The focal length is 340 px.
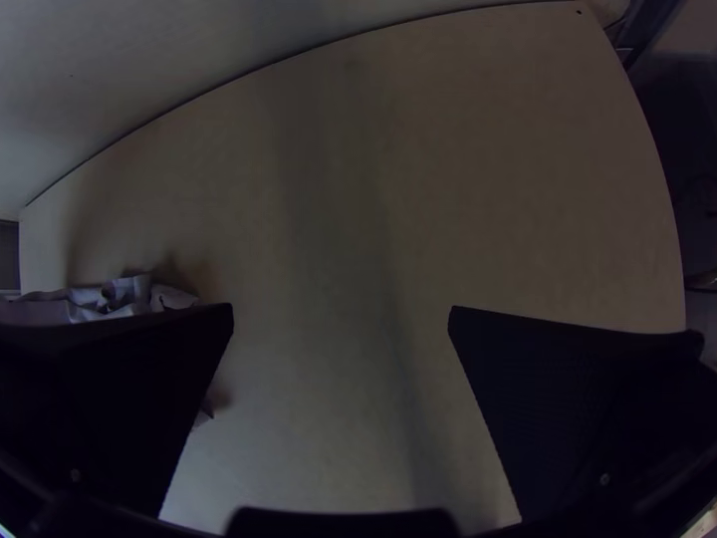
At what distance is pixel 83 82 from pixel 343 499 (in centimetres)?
60.6

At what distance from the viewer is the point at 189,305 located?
1.190ft

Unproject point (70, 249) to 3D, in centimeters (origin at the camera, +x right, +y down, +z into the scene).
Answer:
(-51.7, -1.6, 45.5)

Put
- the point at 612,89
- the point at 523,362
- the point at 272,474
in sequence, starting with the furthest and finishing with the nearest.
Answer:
the point at 272,474
the point at 612,89
the point at 523,362

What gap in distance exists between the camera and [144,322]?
66 mm

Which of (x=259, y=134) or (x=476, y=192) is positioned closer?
(x=476, y=192)

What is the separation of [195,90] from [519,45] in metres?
0.411

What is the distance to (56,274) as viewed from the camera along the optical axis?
47.3 cm

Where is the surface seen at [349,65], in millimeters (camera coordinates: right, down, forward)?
(-8, -219, 323)

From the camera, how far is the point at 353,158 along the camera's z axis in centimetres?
32.5

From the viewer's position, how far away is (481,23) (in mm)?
285

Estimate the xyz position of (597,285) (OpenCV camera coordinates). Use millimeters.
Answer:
(229, 23, 270)

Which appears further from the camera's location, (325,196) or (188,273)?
(188,273)

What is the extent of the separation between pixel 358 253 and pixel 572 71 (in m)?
0.302

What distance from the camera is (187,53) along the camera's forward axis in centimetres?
30.6

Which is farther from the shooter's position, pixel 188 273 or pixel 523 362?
pixel 188 273

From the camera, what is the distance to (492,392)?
8.5 centimetres

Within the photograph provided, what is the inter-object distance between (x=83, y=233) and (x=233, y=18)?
1.420 feet

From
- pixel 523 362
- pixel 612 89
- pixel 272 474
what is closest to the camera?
pixel 523 362

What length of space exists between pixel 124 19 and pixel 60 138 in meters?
0.310

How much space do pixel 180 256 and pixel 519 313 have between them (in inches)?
14.90

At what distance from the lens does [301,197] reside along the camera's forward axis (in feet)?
1.110

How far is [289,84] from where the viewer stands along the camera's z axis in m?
0.341
